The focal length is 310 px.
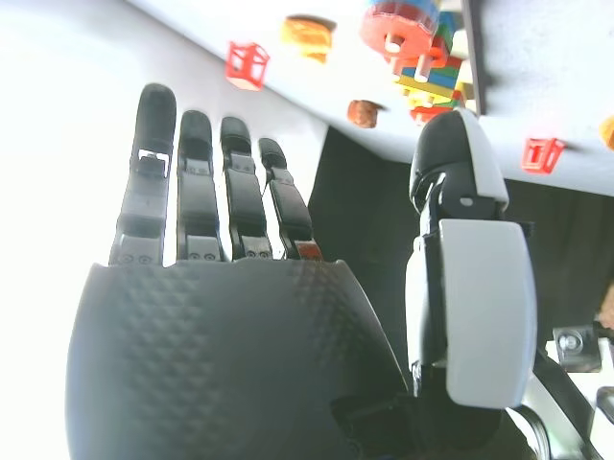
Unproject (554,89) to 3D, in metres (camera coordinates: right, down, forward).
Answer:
(0.211, -0.135, 0.247)

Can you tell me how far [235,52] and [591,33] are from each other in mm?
312

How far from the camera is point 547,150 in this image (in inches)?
13.69

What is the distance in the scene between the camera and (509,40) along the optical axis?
0.675 feet

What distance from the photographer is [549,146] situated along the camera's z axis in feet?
1.131

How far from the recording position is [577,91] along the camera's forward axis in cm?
23.8

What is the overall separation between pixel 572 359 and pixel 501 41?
27.4cm

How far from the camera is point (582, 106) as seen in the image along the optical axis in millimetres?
255

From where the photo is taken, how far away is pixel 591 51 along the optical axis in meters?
0.188

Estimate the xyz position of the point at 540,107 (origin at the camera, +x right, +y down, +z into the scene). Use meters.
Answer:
(0.228, -0.137, 0.286)

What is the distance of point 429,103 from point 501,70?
2.68 inches

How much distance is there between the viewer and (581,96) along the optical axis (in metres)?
0.241

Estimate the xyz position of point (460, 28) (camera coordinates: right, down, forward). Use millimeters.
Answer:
(99, -142, 189)

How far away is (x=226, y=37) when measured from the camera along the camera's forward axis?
0.332 m

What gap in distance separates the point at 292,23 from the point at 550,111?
261 mm

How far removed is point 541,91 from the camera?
258 millimetres
